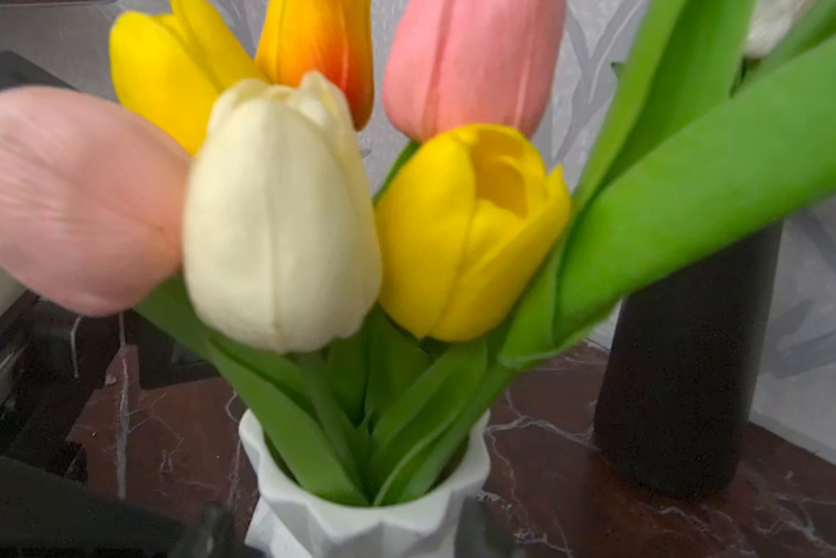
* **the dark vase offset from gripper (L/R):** Right: 23 cm.
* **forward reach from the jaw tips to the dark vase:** 22 cm.
